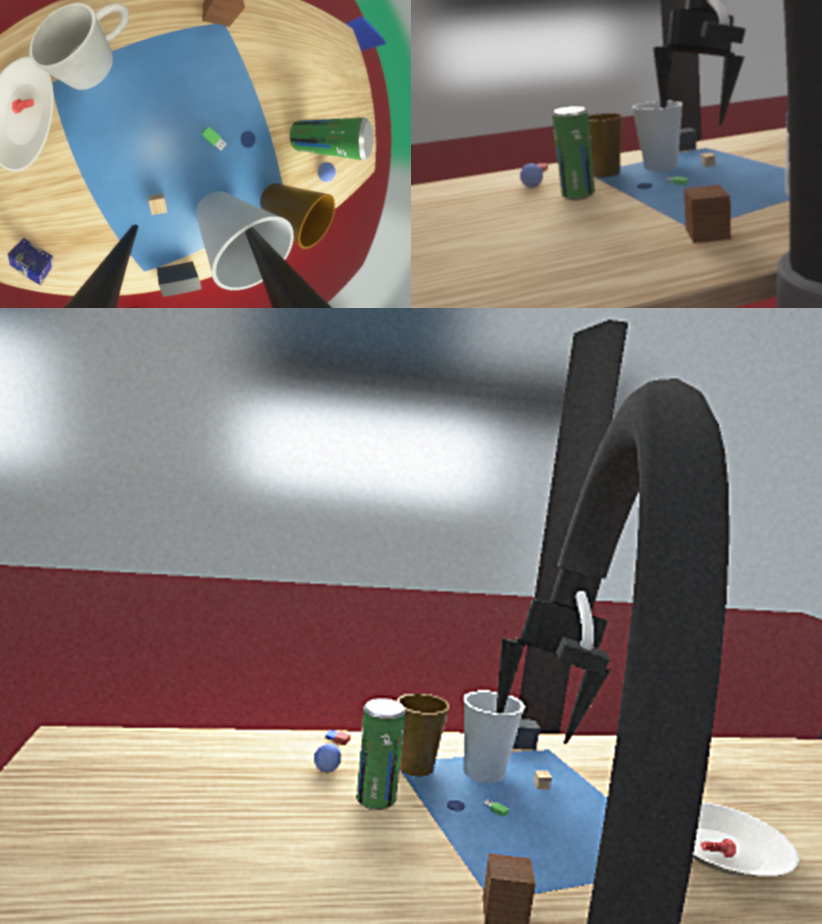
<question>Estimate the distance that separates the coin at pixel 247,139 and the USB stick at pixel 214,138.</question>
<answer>around 0.054 m</answer>
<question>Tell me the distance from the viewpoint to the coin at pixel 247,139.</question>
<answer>around 0.237 m</answer>
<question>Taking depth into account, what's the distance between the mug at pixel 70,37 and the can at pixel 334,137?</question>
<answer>around 0.352 m</answer>
